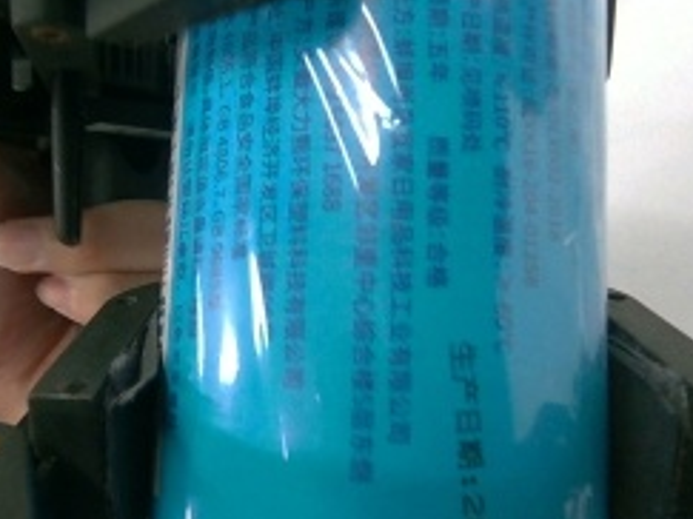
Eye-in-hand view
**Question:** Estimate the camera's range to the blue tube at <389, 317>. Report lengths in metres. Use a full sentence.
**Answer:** From where the picture was taken, the blue tube at <389, 317> is about 0.063 metres away.

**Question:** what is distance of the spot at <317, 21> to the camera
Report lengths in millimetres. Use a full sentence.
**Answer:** The distance from the camera to the spot at <317, 21> is 66 millimetres.

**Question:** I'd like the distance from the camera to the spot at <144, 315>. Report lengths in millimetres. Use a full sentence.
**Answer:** The spot at <144, 315> sits 84 millimetres from the camera.

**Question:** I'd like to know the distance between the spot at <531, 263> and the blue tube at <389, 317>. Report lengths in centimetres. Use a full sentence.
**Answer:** The real-world distance between the spot at <531, 263> and the blue tube at <389, 317> is approximately 1.7 centimetres.

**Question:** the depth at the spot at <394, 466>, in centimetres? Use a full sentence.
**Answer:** The spot at <394, 466> appears at a camera distance of 6.1 centimetres.

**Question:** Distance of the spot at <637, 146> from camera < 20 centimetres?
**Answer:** no

